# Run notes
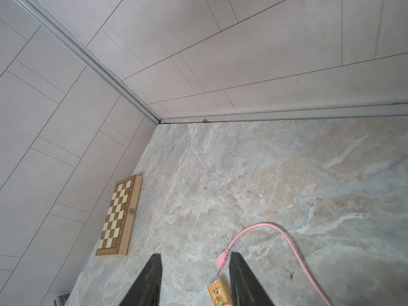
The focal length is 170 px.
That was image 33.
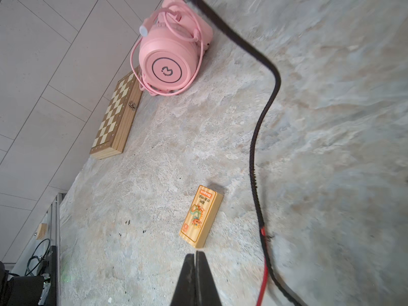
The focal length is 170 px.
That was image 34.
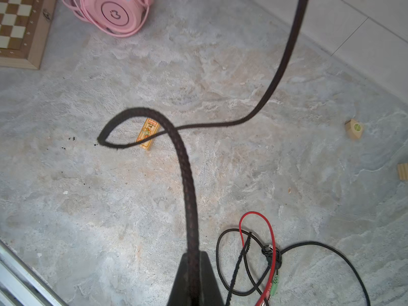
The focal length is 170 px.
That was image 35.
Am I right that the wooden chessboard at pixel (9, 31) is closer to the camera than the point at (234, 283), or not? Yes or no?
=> No.
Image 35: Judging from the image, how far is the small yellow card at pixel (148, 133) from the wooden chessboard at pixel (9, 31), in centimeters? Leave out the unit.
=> 35.3
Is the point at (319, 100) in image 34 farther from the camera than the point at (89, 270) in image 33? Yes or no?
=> No.
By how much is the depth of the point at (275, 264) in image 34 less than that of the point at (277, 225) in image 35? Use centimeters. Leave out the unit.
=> 19.6
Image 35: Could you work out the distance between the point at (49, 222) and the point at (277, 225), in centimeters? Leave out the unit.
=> 43.8
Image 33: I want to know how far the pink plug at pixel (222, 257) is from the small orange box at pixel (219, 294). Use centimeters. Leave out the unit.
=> 5.3
